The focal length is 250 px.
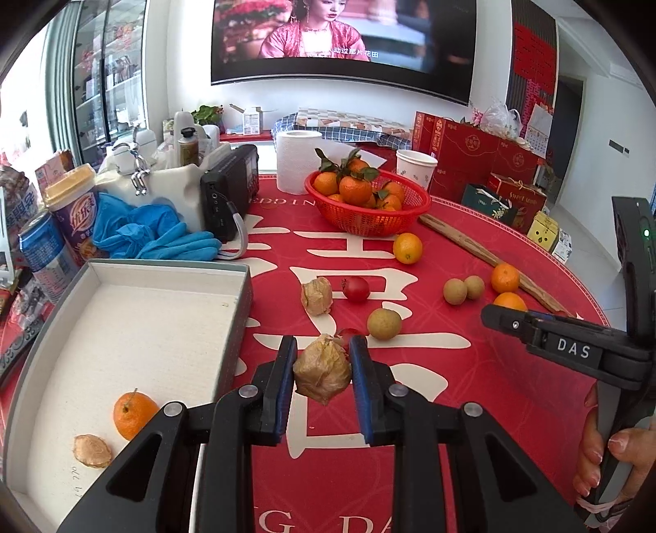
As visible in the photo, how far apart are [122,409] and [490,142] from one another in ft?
5.538

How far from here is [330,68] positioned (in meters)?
1.223

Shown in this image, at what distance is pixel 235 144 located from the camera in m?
1.367

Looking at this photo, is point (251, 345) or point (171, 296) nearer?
point (251, 345)

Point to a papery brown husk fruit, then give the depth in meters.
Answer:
(322, 369), 0.095 meters

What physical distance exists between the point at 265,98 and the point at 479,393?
191.4cm

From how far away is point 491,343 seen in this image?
0.630ft

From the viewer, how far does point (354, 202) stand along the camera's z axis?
0.286 m

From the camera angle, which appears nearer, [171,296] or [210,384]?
[210,384]

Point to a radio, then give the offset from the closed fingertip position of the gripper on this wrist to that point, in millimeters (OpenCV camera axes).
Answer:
(230, 191), offset (-100, -132, 120)

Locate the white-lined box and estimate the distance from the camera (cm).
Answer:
(123, 328), 17.6 cm

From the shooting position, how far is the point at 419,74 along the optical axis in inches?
46.98

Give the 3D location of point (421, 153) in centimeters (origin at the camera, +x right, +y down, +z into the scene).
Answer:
(17.6, -22.2, 37.9)

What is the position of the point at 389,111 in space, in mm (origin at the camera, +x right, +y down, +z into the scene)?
(480, -1192, 1444)

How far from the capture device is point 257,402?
73 millimetres

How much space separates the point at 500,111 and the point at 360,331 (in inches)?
67.69

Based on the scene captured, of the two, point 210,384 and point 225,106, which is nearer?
point 210,384

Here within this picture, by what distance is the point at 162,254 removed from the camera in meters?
0.222

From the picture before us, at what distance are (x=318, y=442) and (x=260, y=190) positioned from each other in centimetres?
38.8

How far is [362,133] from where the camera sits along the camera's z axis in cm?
130.1
